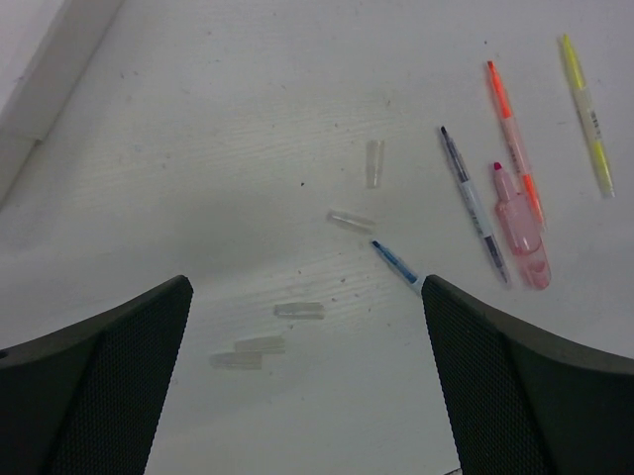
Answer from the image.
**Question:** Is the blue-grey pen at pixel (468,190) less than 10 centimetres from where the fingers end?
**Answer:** no

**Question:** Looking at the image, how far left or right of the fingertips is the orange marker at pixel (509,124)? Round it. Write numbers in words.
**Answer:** sixteen centimetres right

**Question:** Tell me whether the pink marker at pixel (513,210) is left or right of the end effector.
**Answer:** right

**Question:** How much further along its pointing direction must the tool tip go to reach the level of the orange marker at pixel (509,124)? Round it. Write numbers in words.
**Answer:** nineteen centimetres

